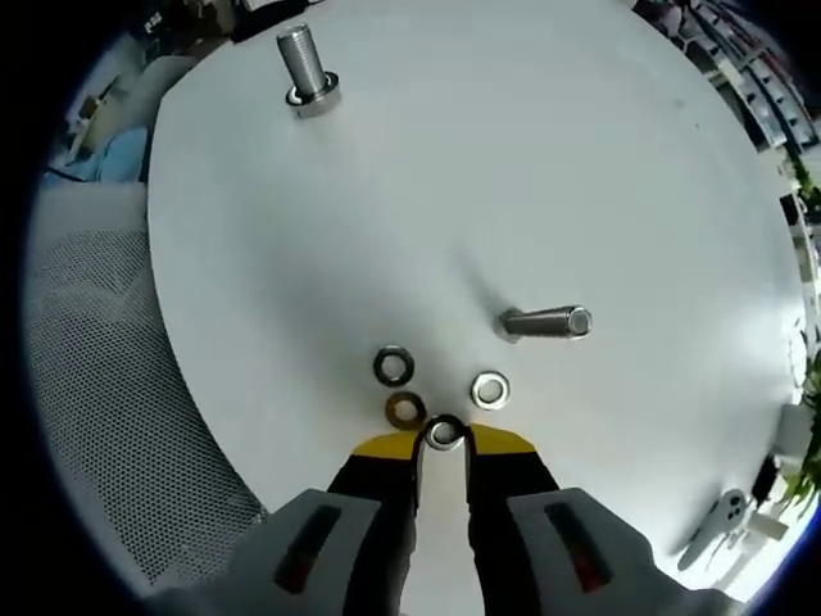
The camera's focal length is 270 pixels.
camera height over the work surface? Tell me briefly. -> It's 4.8 inches up.
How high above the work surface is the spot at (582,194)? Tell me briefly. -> Its height is 0.0 inches.
